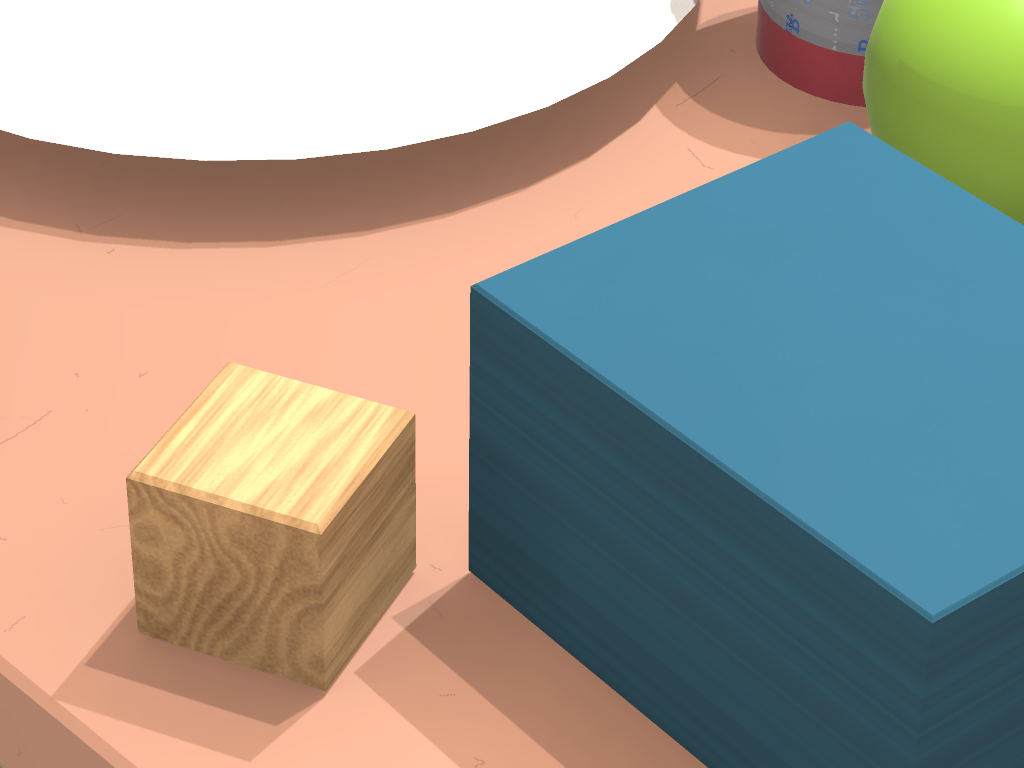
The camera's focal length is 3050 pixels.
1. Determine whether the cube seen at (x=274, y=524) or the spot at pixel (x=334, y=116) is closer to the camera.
the cube seen at (x=274, y=524)
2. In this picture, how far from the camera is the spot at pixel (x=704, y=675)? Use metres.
0.577 m
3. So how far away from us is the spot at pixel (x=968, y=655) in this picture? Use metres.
0.527 m
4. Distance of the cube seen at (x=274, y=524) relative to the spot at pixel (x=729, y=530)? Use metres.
0.091 m
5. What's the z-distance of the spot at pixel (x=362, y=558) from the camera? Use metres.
0.605 m
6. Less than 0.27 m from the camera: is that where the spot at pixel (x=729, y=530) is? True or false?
false
